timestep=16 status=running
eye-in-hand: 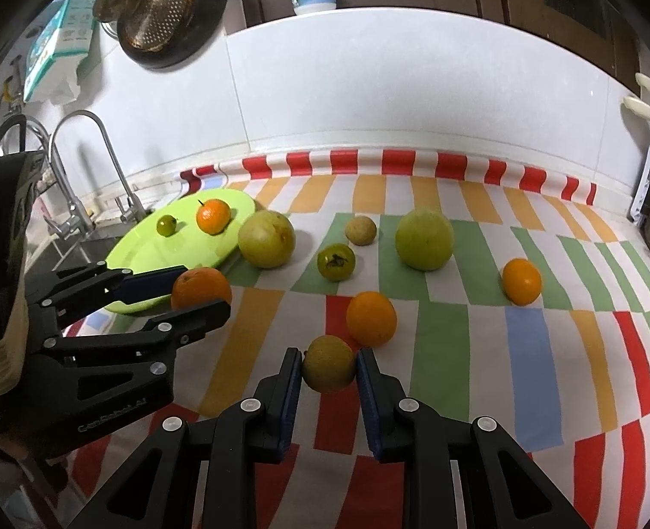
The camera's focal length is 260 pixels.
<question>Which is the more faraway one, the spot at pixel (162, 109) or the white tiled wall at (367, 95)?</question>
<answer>The spot at pixel (162, 109) lies farther out.</answer>
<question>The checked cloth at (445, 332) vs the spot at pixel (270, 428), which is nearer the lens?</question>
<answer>The spot at pixel (270, 428) is the nearer one.</answer>
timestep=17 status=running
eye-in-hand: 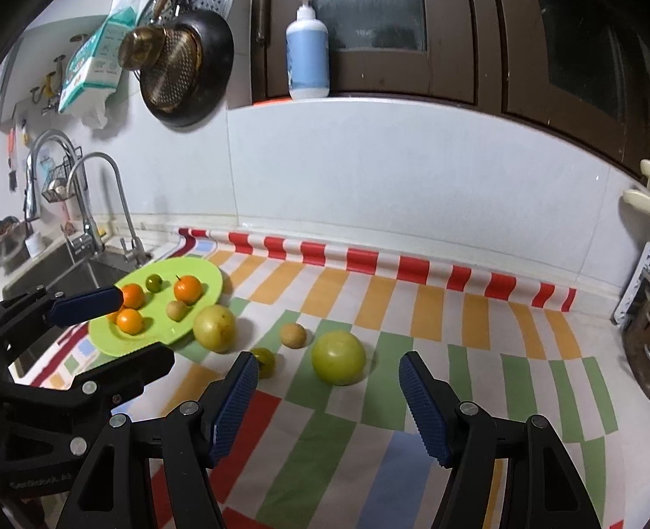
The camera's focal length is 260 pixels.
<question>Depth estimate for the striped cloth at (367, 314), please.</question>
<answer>Looks like 314mm.</answer>
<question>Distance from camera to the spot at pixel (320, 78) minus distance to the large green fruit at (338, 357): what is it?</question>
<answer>Around 97mm, I think.</answer>
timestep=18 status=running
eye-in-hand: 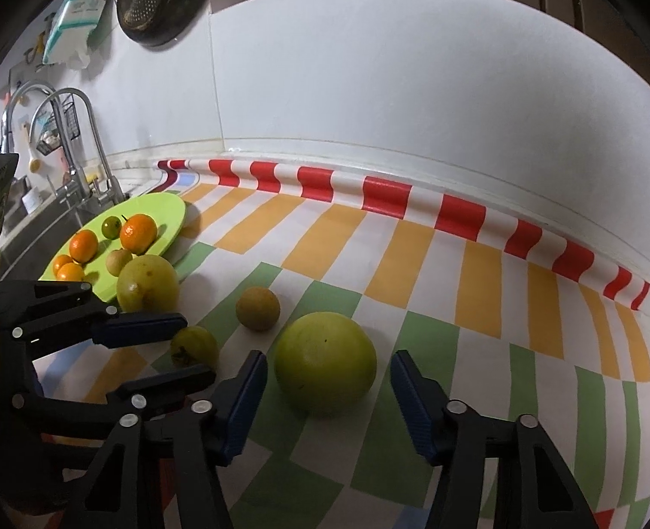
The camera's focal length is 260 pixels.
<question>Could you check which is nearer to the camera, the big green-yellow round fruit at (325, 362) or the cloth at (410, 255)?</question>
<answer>I'd say the big green-yellow round fruit.</answer>
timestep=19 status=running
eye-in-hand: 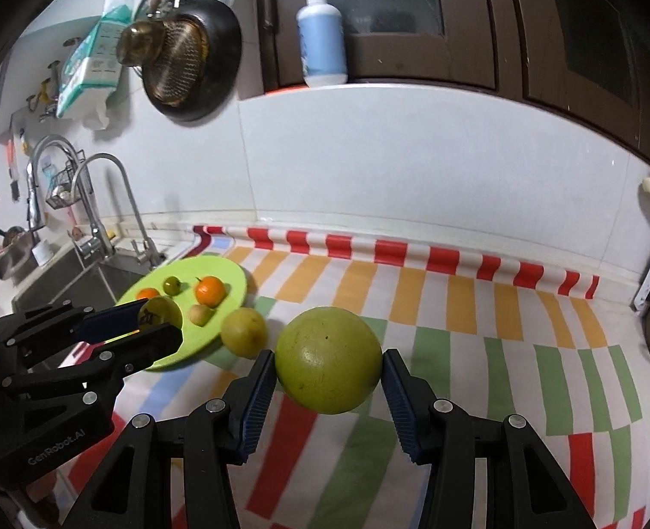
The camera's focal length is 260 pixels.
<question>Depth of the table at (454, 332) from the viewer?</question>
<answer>That's 259mm.</answer>
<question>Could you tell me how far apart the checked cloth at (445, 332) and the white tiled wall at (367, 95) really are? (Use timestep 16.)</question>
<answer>Around 311mm.</answer>
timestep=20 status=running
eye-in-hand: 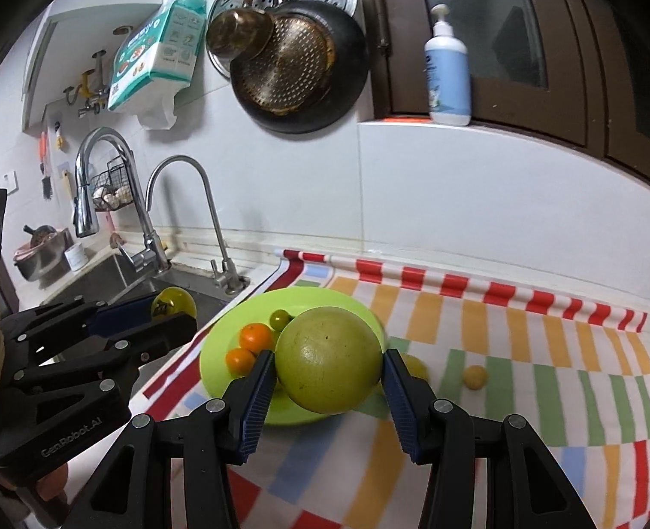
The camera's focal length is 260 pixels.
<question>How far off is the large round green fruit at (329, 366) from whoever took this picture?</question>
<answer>I'd say 95mm.</answer>
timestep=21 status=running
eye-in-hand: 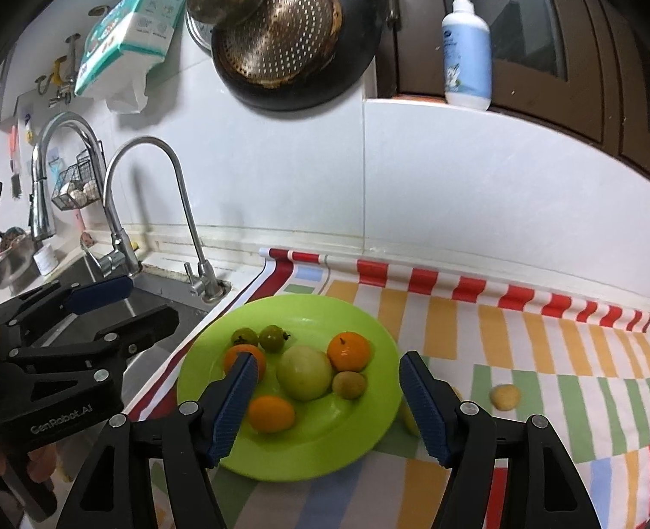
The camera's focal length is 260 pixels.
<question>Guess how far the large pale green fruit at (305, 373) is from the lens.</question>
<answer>About 205mm from the camera.</answer>
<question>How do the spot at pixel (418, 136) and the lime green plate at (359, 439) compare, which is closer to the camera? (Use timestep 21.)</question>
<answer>The lime green plate at (359, 439) sits closer.</answer>
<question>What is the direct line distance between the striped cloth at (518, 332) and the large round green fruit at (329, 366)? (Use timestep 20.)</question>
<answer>Looks like 336mm.</answer>
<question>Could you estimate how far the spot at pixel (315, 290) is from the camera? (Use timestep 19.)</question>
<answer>341mm from the camera.</answer>
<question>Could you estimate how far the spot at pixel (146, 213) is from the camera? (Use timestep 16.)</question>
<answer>It's roughly 423mm from the lens.</answer>
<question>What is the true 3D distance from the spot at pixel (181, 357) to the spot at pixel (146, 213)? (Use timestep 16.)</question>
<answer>Roughly 387mm.</answer>
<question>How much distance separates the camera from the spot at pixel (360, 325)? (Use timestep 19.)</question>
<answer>The spot at pixel (360, 325) sits about 109mm away.</answer>
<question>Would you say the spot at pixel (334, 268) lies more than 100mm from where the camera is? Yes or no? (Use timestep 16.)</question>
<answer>Yes</answer>
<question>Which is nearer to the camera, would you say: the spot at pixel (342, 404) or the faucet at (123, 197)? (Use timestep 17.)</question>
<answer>The spot at pixel (342, 404), by the look of it.</answer>
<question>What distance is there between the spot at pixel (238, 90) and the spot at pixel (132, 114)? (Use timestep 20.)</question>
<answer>Around 322mm.</answer>
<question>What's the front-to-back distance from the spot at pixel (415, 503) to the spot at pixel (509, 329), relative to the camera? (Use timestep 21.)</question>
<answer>by 145mm</answer>
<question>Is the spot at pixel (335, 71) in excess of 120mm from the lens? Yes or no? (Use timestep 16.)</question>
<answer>Yes</answer>
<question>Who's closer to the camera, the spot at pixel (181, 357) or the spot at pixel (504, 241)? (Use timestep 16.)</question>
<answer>Pretty sure it's the spot at pixel (181, 357).</answer>
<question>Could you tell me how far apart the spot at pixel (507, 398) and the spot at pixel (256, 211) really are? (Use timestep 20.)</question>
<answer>Straight line: 501mm.</answer>
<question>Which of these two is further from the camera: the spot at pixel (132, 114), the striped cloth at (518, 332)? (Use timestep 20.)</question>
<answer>The spot at pixel (132, 114) is more distant.</answer>
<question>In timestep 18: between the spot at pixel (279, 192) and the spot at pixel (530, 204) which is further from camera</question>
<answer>The spot at pixel (279, 192) lies farther out.</answer>
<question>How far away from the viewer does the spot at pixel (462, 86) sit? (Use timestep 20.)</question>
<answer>That's 258mm.</answer>
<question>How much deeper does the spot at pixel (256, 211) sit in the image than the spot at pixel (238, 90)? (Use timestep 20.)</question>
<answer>158mm.</answer>
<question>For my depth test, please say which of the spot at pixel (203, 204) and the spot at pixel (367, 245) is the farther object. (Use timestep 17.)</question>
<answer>I'd go with the spot at pixel (203, 204).</answer>
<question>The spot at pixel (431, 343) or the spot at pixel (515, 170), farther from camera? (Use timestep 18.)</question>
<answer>The spot at pixel (515, 170) is more distant.</answer>
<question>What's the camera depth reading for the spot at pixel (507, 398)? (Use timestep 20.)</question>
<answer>Roughly 208mm.</answer>
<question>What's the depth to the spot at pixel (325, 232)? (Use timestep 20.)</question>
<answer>Roughly 453mm.</answer>
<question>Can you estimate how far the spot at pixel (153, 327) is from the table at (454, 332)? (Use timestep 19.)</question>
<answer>That's roughly 277mm.</answer>
